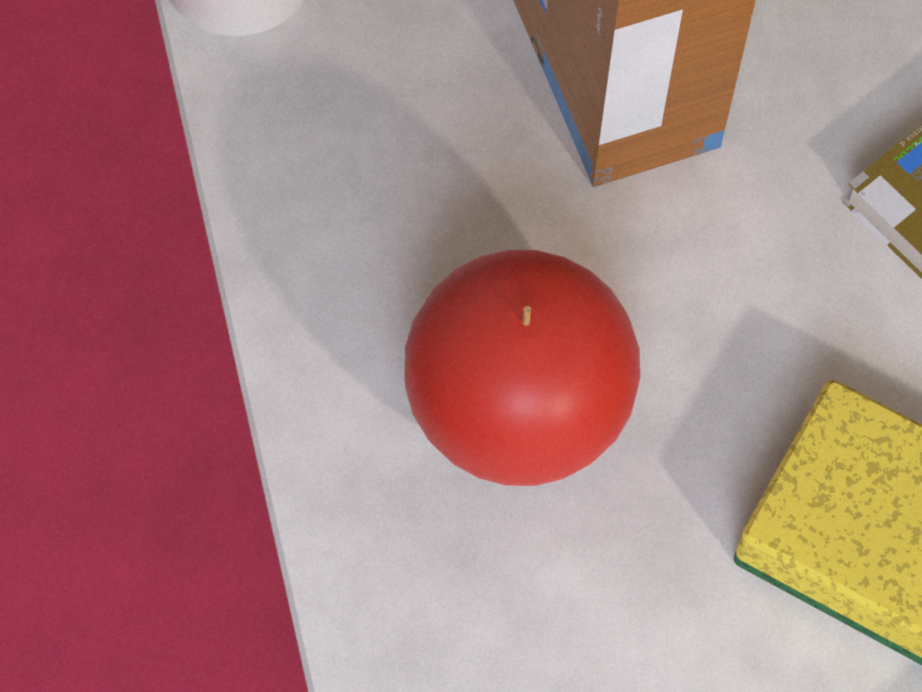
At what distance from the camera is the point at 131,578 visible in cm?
144.7

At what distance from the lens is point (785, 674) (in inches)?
31.70

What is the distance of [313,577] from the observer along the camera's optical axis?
818 mm

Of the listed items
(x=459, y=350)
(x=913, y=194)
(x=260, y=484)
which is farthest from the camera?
(x=260, y=484)

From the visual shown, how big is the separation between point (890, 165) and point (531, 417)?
7.64 inches

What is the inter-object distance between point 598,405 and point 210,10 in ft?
0.779

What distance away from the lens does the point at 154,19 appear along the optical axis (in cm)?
161.4

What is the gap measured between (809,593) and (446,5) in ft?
0.916

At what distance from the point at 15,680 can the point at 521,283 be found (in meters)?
0.738

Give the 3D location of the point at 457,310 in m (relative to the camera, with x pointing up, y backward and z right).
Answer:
(0.012, -0.783, -0.001)

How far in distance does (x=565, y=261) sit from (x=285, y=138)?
0.147m

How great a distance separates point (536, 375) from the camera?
0.770 metres

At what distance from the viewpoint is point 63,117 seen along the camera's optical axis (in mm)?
1581

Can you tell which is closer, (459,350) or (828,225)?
(459,350)

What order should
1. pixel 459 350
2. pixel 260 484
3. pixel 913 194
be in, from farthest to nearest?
pixel 260 484, pixel 913 194, pixel 459 350

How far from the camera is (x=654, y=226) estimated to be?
0.876 m

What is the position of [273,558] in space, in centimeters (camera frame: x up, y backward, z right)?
(-13.4, -145.3, -11.8)

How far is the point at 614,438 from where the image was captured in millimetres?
800

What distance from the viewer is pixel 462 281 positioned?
79.2 centimetres

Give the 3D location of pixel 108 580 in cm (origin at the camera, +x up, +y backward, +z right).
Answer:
(-14.7, -144.6, -22.2)

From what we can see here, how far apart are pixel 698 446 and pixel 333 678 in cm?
15.8

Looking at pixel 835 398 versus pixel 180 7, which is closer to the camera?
pixel 835 398

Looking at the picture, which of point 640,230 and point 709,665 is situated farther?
point 640,230
